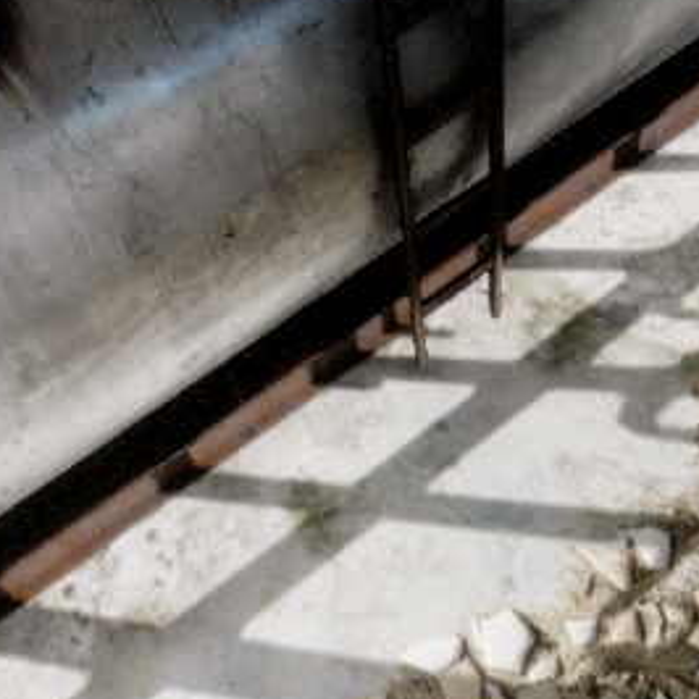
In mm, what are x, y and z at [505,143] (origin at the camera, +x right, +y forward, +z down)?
(816, 4699, -1146)

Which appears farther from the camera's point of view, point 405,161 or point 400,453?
point 400,453

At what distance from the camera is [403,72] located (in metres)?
3.75

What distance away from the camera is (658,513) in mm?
4831

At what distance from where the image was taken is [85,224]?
3.16 m

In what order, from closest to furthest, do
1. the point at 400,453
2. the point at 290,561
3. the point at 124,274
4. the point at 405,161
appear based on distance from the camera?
the point at 124,274 → the point at 405,161 → the point at 290,561 → the point at 400,453

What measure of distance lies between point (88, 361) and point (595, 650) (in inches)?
108

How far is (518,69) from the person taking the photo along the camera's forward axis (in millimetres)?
4229

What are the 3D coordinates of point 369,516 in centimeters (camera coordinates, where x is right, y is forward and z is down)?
(7, 497, 93)

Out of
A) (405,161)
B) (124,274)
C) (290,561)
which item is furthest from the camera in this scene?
(290,561)

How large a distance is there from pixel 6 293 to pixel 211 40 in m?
1.28

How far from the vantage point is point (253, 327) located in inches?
170

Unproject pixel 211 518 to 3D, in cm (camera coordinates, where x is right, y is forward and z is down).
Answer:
(-86, 505, 99)

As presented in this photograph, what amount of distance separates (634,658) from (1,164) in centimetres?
352

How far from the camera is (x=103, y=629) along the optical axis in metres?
4.71

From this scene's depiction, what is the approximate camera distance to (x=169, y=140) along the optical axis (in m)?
3.23

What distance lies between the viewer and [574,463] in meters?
5.05

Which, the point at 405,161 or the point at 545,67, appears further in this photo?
the point at 545,67

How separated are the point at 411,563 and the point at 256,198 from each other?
227 centimetres

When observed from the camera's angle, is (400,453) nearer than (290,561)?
No

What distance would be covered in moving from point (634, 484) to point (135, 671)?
2877 mm

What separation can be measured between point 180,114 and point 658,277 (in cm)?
368

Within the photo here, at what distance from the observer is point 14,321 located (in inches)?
124
